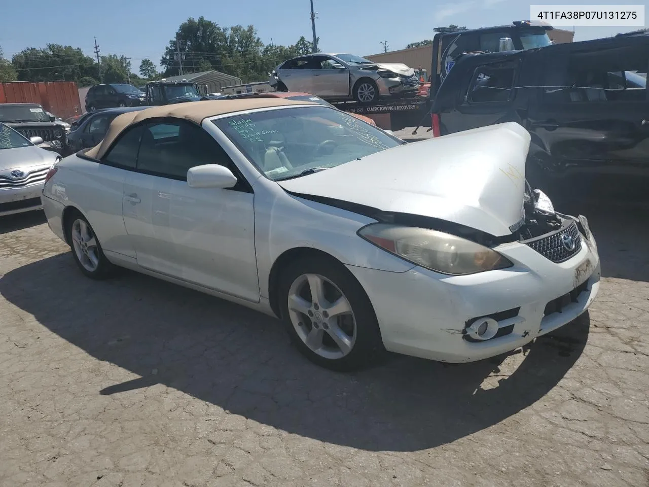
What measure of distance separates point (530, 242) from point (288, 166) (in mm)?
1573

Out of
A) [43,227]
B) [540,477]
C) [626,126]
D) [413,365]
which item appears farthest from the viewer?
[43,227]

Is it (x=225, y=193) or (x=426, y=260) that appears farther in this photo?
(x=225, y=193)

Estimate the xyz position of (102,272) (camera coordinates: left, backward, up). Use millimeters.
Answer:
(2024, -4930, -266)

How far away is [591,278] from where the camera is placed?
3.15 metres

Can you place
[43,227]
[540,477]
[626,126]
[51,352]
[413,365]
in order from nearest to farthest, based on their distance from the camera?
[540,477], [413,365], [51,352], [626,126], [43,227]

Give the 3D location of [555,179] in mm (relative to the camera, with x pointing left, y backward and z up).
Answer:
(-2341, -5465, 649)

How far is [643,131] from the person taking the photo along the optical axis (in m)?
4.91

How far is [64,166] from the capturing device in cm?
503

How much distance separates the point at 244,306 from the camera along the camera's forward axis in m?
4.05

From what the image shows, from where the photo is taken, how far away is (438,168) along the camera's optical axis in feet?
10.5

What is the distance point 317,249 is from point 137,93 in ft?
92.7

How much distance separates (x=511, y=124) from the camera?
4406mm

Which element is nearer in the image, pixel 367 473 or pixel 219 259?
pixel 367 473

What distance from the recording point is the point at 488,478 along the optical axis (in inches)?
88.6

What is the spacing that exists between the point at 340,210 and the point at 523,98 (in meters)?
3.71

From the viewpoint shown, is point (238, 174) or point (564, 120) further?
point (564, 120)

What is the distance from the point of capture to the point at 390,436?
2.57 meters

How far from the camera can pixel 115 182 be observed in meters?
4.36

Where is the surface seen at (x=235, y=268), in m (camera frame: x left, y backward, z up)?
(0.57, -3.47, -0.16)

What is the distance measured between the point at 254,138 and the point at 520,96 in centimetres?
342

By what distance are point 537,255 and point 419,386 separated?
944 mm

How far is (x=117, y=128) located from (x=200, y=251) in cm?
166
